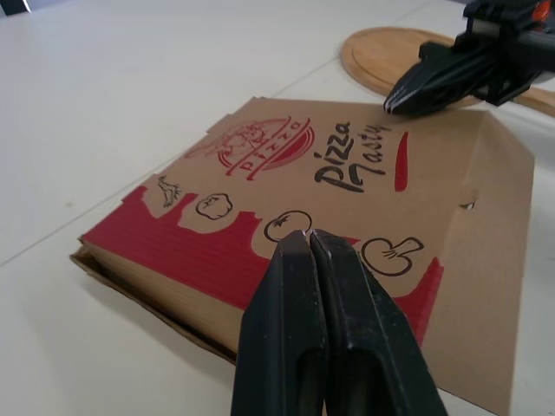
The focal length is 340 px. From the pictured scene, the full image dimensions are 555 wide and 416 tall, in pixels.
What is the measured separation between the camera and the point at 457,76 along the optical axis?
0.206 metres

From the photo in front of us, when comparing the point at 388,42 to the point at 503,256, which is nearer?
the point at 503,256

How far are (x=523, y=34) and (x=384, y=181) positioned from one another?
0.419 ft

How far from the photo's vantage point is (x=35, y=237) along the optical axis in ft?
0.809

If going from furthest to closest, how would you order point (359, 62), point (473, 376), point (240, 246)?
point (359, 62)
point (240, 246)
point (473, 376)

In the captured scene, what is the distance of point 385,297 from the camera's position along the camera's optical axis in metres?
0.067

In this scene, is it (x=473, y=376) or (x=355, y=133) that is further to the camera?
(x=355, y=133)

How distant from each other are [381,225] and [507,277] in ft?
0.167

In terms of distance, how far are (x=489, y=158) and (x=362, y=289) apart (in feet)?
0.512

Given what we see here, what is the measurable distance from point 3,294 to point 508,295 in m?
0.277

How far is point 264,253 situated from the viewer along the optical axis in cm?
14.5

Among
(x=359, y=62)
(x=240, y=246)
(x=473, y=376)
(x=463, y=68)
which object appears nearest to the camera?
(x=473, y=376)

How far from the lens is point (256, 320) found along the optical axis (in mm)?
62

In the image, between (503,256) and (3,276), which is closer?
(503,256)

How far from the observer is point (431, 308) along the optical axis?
10.9 centimetres

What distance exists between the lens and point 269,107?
0.267m

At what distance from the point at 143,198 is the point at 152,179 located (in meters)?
0.018

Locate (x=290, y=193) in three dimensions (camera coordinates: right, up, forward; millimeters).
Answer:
(6, 7, 176)

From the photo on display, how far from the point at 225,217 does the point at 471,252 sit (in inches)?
4.28

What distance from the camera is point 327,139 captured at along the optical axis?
0.721ft

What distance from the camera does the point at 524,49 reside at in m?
0.196

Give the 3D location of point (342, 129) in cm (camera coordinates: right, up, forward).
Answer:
(4.1, 5.1, 22.4)

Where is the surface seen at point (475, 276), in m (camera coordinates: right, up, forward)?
(0.072, -0.025, 0.123)
